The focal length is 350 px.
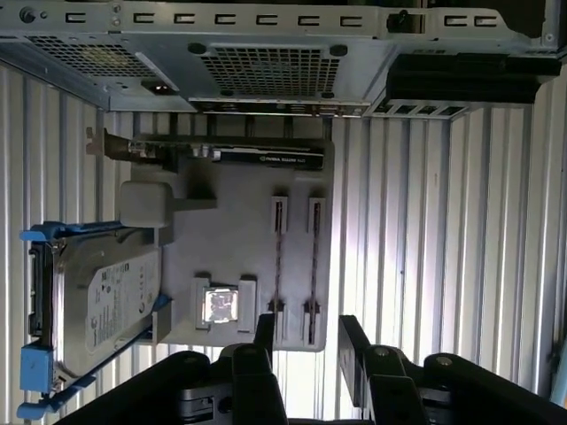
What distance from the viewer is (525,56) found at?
0.19m

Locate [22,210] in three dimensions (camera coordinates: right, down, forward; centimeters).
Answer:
(-28.0, -0.7, 37.0)

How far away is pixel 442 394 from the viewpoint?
4.18 inches

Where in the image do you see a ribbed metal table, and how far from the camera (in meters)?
[426, 222], 0.353 meters

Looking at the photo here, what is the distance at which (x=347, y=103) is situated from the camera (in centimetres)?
29.4

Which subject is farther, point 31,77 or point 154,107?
point 154,107

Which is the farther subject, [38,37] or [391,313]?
[391,313]

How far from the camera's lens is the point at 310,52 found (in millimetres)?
201

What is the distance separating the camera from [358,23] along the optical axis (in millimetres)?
180

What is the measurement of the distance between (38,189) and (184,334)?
21.8 centimetres

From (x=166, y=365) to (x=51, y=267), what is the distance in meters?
0.15

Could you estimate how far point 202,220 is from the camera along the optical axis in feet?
1.16

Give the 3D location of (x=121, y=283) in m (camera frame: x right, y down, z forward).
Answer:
(-0.132, 0.054, 0.282)

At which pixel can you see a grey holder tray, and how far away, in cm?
(231, 239), 35.4 cm

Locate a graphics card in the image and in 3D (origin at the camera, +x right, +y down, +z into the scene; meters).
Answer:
(221, 151), at (-0.050, -0.051, 0.278)

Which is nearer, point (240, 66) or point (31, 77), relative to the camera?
point (240, 66)

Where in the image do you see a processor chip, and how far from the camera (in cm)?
(219, 306), 35.0 cm

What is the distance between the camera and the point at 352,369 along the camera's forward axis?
125 mm

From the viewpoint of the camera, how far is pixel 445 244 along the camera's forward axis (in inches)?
13.91

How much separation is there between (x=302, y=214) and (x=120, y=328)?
18.9 centimetres

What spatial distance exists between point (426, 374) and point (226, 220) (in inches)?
10.58
